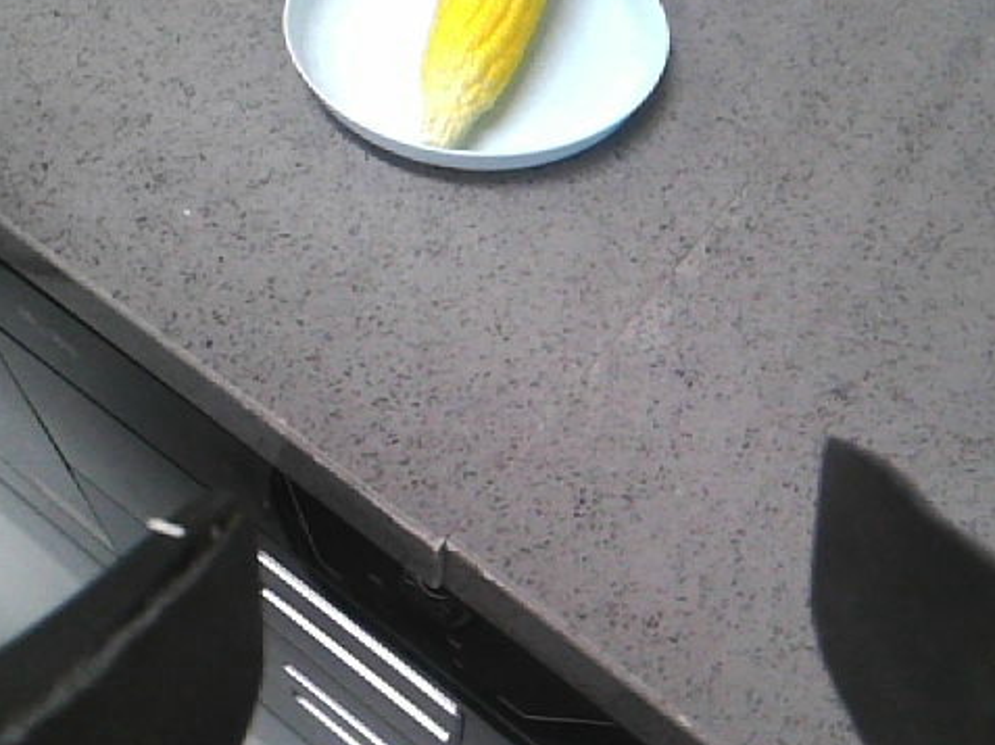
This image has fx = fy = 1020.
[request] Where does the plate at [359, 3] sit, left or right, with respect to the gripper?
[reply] left
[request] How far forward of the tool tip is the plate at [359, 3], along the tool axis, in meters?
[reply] about 0.431 m
